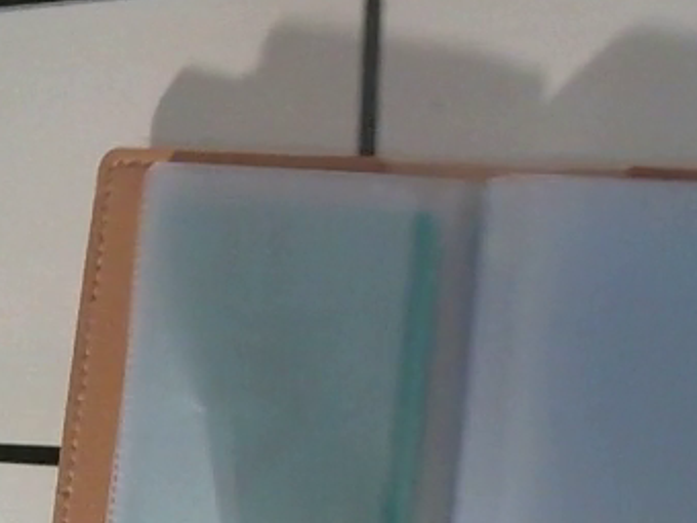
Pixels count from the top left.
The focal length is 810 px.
How far away does pixel (126, 478) sit from the point where this was shot?
Answer: Roughly 148 millimetres from the viewpoint.
How far is the card holder located at (695, 433) from me, looking through this camera?
Answer: 126 millimetres from the camera.
How far into the scene is pixel (193, 228), counting from the camera?
Answer: The depth is 155 millimetres.
